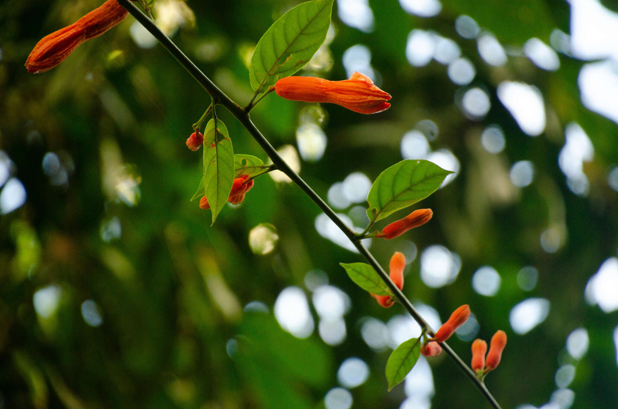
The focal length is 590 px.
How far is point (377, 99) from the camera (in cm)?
24.5
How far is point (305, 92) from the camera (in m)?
0.25
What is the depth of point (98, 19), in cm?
23.3
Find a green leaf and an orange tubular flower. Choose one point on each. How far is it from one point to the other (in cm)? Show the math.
Green leaf: at (217, 166), depth ≈ 23.2 cm
Orange tubular flower: at (336, 92), depth ≈ 24.8 cm
Offset in the image plane ≈ 5.7 cm
Depth offset = 24.8 − 23.2 = 1.6 cm
Straight-line distance = √(offset in the image plane² + depth offset²) = √(5.7² + 1.6²) = 5.9 cm
